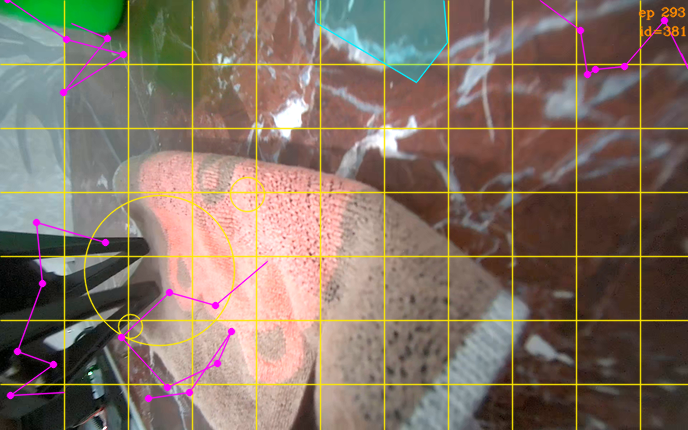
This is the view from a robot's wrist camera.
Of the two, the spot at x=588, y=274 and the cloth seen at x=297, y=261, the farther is the cloth seen at x=297, y=261.
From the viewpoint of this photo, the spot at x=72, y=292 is 18.3 cm away.
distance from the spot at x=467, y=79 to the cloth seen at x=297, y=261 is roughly 7.9 cm
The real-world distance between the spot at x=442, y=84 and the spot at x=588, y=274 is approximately 6.1 cm.
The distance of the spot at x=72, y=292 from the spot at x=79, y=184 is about 33.5 cm.
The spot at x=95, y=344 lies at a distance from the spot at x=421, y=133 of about 22.4 cm.
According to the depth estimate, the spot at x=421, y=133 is 8.0 cm from the camera.
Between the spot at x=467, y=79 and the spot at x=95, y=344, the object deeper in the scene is the spot at x=95, y=344.
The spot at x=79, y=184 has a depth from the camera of 40.4 cm.
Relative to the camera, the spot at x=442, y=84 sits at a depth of 7.5 cm.
